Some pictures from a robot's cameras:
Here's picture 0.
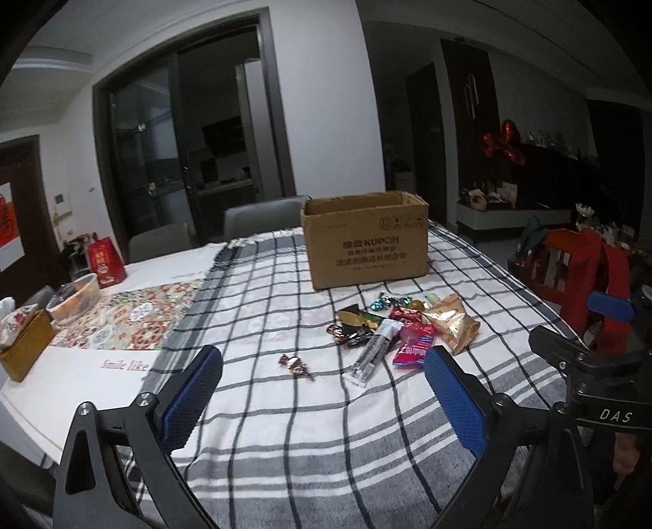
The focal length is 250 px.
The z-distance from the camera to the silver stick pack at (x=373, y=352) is 11.9 in.
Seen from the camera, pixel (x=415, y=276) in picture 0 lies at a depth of 18.9 in.
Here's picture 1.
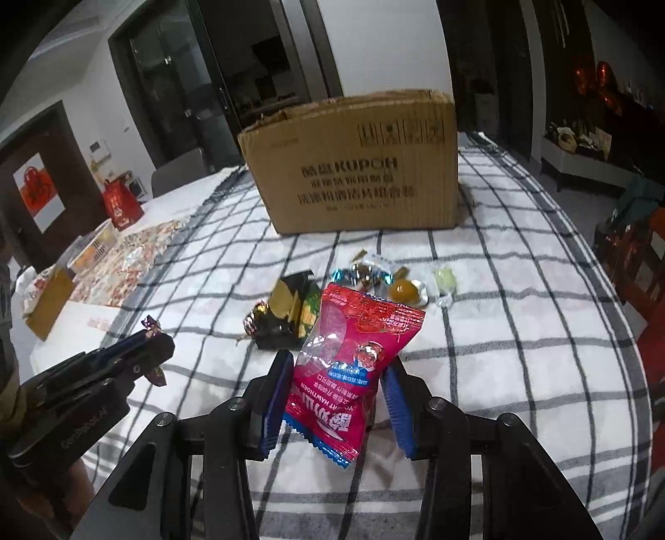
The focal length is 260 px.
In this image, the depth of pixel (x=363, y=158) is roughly 9.1 in.
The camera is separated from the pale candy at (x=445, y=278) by 8.6 in.
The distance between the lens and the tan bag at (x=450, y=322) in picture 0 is 12.1 in.
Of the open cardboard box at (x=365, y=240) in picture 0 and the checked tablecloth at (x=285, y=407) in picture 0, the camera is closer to the checked tablecloth.
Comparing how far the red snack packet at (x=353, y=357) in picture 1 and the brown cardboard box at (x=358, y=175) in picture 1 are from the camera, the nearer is the red snack packet.
